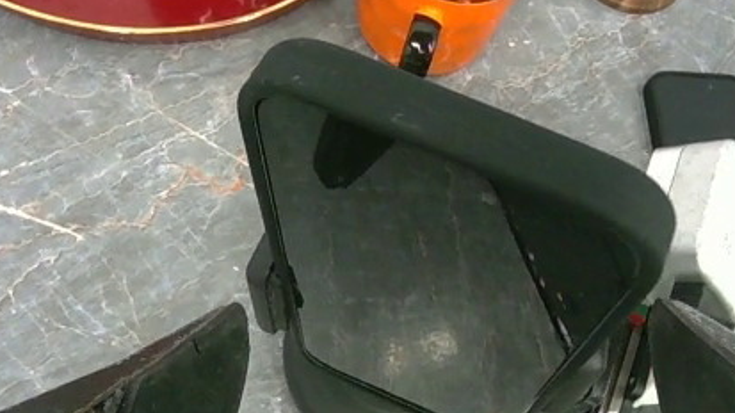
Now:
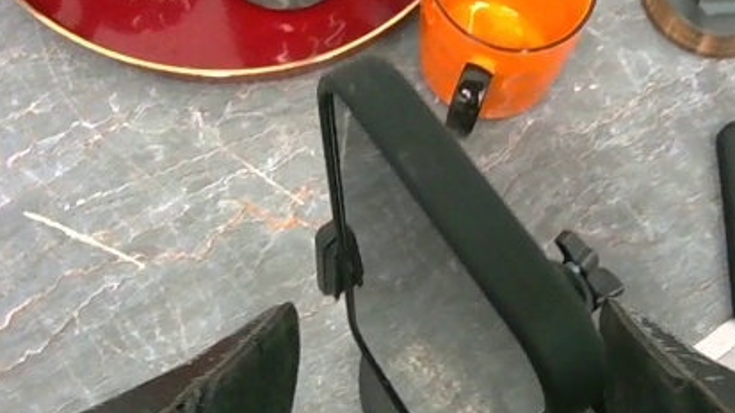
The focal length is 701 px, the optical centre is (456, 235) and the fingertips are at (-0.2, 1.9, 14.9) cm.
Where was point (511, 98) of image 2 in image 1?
[451, 53]
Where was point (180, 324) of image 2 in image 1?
[128, 295]
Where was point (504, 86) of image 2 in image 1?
[448, 39]
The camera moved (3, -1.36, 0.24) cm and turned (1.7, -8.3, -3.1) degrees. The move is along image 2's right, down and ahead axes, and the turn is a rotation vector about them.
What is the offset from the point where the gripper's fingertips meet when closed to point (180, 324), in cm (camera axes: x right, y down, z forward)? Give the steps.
In image 1: (128, 295)
Lens distortion: small
Without the rotation = (128, 295) rotated by (-1.7, 8.3, 3.1) degrees = (241, 298)
Shift in x = 241 - 180 = 61 px
Pixels from centre = 241 - 456 = -215 px
Depth = (focal length * move right - pixels from centre * move ahead) / shift = (701 * 3 - (-215) * 0.24) / 61 = (2103 - (-51.6)) / 61 = 2154.6 / 61 = 35.3 cm
Right of the camera = (x - centre x) * depth / focal length = (180 - 456) * 35.3 / 701 = -13.9 cm
Down from the camera = (y - centre y) * depth / focal length = (324 - 235) * 35.3 / 701 = 4.5 cm
Offset = (right, down, depth) - fingertips = (-13.9, 4.5, 35.3) - (-0.2, 1.9, 14.9) = (-13.7, 2.6, 20.4) cm
If I closed now, would that point be between the fingertips? no
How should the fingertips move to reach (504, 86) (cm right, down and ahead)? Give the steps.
In image 1: (448, 39)
Lens distortion: small
Without the rotation = (448, 39) rotated by (-1.7, 8.3, 3.1) degrees = (560, 62)
Shift in x = 560 - 504 = 56 px
Pixels from centre = 560 - 456 = 104 px
Depth = (focal length * move right - pixels from centre * move ahead) / shift = (701 * 3 - 104 * 0.24) / 56 = (2103 - 24.96) / 56 = 2078.04 / 56 = 37.1 cm
Right of the camera = (x - centre x) * depth / focal length = (504 - 456) * 37.1 / 701 = 2.5 cm
Down from the camera = (y - centre y) * depth / focal length = (86 - 235) * 37.1 / 701 = -7.9 cm
Offset = (right, down, depth) - fingertips = (2.5, -7.9, 37.1) - (-0.2, 1.9, 14.9) = (2.7, -9.8, 22.2) cm
If I closed now, would that point be between the fingertips? no
